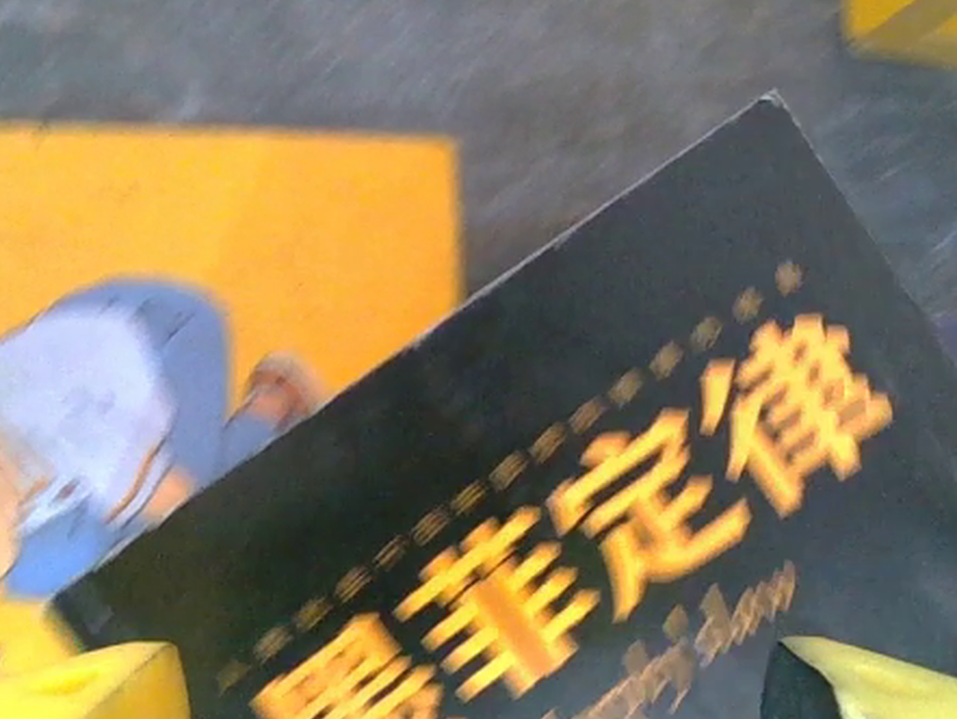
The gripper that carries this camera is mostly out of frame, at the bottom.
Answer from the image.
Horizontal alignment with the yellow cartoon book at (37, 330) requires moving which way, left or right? left
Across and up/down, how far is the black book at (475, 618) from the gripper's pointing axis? right 0.2 centimetres, down 2.8 centimetres
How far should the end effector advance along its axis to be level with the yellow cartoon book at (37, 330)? 6.9 centimetres
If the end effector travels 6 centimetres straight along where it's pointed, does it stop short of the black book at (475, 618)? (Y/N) N
